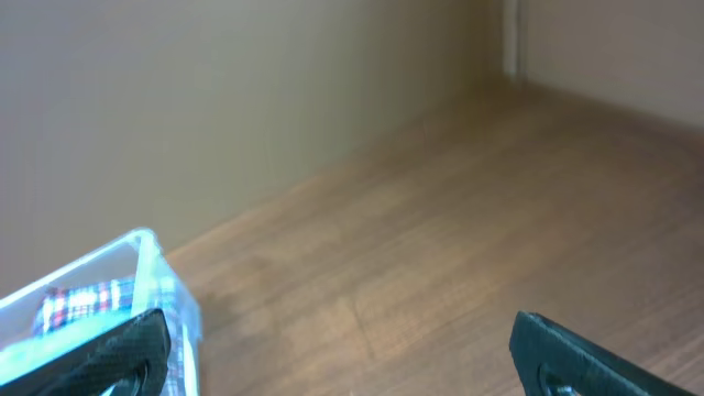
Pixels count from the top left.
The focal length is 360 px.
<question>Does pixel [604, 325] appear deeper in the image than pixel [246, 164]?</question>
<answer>no</answer>
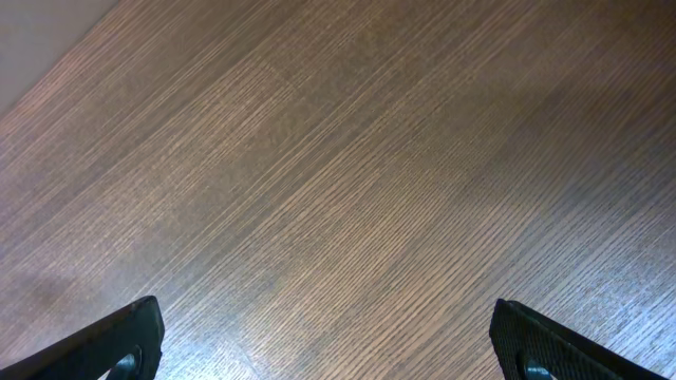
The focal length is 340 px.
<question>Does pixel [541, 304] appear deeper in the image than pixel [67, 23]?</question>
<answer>no</answer>
